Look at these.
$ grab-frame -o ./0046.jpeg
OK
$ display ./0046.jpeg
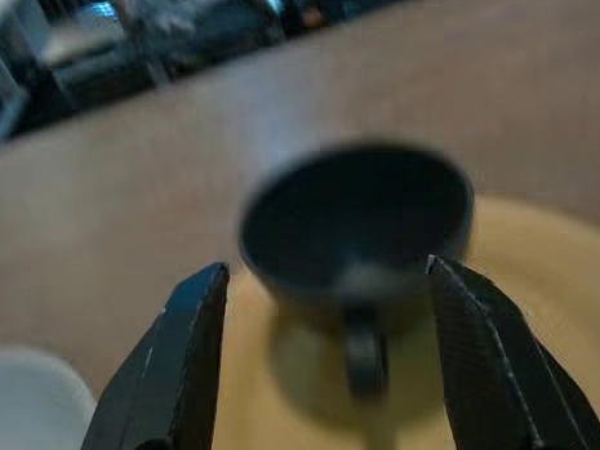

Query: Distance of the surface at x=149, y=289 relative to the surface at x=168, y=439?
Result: Around 28.0 centimetres.
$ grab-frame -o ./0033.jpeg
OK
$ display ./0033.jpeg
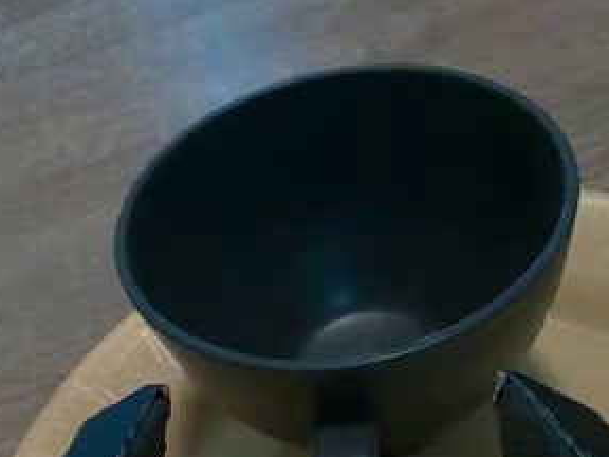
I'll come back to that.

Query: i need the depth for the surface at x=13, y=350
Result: Around 28.7 centimetres.
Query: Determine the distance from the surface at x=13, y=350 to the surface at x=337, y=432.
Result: Around 16.1 centimetres.
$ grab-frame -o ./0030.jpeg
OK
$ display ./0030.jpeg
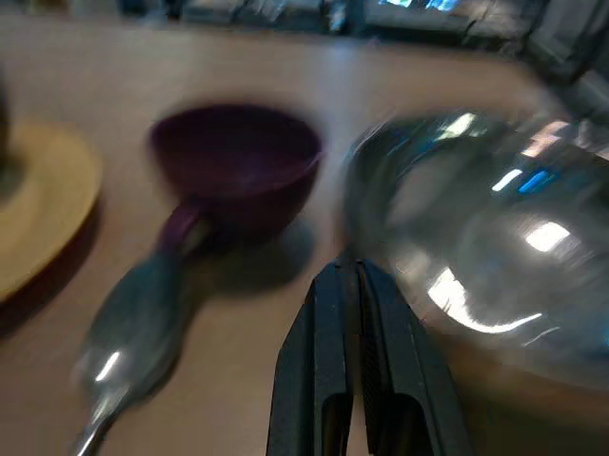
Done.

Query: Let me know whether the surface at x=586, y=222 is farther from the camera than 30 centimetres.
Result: No.
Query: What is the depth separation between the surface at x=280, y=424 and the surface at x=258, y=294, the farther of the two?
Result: Around 15.3 centimetres.
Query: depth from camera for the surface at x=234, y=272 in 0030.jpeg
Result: Around 22.6 centimetres.
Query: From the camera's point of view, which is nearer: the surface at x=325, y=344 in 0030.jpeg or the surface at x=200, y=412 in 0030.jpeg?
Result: The surface at x=325, y=344 in 0030.jpeg.
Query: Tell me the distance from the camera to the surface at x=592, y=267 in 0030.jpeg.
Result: Around 20.5 centimetres.
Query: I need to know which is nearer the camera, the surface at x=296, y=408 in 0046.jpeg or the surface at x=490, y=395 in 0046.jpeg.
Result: The surface at x=490, y=395 in 0046.jpeg.
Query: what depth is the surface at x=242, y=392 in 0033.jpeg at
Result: Around 17.1 centimetres.
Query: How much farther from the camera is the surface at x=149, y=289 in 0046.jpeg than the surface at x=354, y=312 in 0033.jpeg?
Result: 9.0 centimetres.
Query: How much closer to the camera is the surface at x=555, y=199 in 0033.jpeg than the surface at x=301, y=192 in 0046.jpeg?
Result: 7.4 centimetres.
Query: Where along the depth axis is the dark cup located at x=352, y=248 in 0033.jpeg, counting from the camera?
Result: Around 24.5 centimetres.
